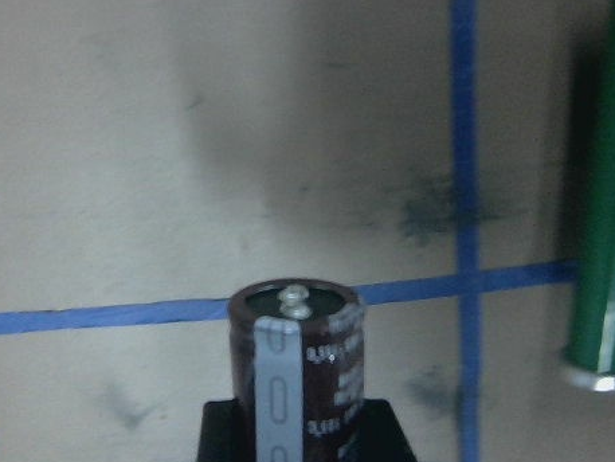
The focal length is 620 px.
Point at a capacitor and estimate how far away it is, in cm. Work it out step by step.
Location: (294, 327)
Edges: (239, 406), (360, 406)
Apparent span = 360 − 239 = 121 px
Real span ≈ 2.8 cm
Distance = focal length × real span / apparent span = 620 × 2.8 / 121 = 14.3 cm
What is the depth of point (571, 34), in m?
0.251
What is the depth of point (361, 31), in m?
0.260
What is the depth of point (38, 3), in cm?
26.2
